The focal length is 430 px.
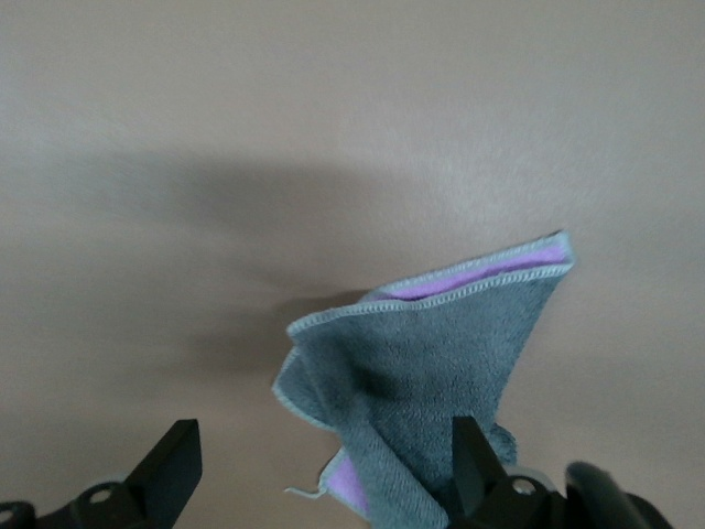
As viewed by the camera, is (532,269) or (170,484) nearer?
(170,484)

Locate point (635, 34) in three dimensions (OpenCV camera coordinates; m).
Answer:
(0.133, -0.110, 0.200)

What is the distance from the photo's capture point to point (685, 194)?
0.211 metres

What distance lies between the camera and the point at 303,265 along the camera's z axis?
22.5 cm

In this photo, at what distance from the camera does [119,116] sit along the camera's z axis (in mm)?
217

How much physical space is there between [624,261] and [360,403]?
0.154 m

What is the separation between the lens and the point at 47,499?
10.05 inches

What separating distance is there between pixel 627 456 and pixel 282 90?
27.0 cm

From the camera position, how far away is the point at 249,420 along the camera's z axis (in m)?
0.241

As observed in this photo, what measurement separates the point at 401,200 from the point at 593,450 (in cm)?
17.5

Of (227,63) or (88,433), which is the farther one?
(88,433)

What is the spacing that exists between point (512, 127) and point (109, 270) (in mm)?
224

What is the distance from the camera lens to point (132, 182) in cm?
22.2

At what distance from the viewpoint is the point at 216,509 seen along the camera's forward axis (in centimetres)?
25.1

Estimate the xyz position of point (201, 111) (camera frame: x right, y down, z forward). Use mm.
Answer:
(-78, -78, 215)

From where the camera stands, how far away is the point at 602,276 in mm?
219
